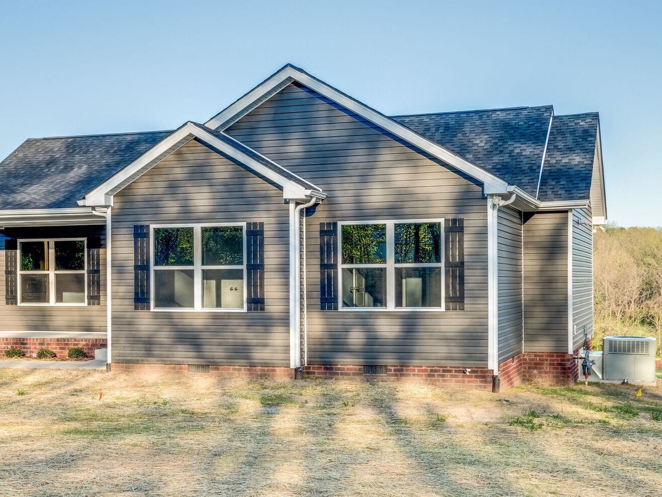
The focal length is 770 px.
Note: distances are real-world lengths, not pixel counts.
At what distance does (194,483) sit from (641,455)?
178 inches

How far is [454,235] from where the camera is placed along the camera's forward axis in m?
12.5

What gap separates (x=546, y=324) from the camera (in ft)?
48.0

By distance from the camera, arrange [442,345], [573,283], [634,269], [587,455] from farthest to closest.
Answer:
[634,269]
[573,283]
[442,345]
[587,455]

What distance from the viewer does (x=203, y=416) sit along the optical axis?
9.75 metres

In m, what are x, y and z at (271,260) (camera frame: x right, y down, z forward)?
(-0.98, 0.19, 12.48)

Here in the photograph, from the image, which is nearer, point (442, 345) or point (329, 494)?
point (329, 494)

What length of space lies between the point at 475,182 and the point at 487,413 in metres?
3.87

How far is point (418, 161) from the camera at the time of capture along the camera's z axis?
41.7 ft

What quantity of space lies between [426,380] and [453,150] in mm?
4964

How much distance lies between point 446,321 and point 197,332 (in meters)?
4.10

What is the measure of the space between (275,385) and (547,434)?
15.0ft

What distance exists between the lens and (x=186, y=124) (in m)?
12.5

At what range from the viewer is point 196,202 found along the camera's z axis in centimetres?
1269

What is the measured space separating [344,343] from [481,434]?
416 cm

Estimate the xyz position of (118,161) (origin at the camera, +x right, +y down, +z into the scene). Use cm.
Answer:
(-483, -197, 1717)

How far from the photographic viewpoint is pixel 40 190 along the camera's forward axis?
1588 cm

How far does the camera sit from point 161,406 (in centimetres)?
1044

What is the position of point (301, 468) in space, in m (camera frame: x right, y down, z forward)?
(-0.27, 2.00, 6.89)

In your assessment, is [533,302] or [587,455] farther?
[533,302]

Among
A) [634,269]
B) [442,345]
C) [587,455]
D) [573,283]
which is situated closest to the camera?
[587,455]

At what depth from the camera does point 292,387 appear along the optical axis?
1193 centimetres
